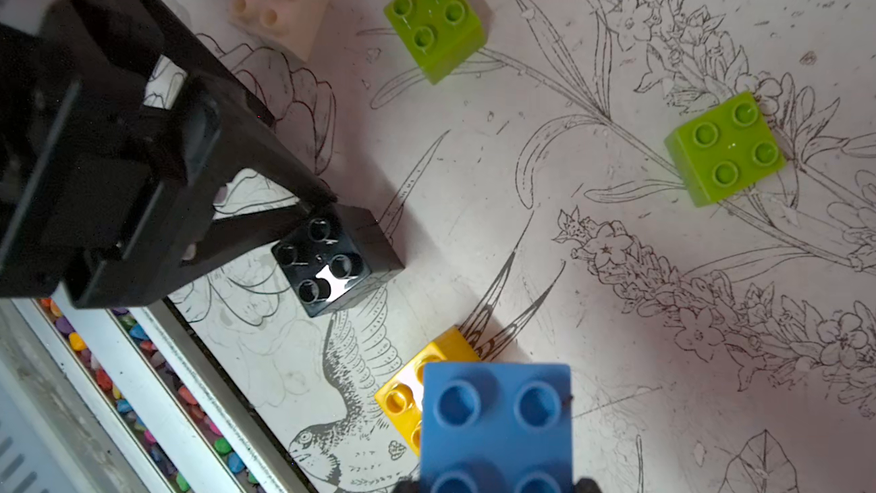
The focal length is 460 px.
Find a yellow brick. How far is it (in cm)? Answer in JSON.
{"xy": [399, 398], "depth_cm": 17.5}
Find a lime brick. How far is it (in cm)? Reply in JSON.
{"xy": [723, 148], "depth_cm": 17.7}
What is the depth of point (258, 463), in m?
0.222
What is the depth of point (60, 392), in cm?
23.3
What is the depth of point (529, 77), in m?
0.207
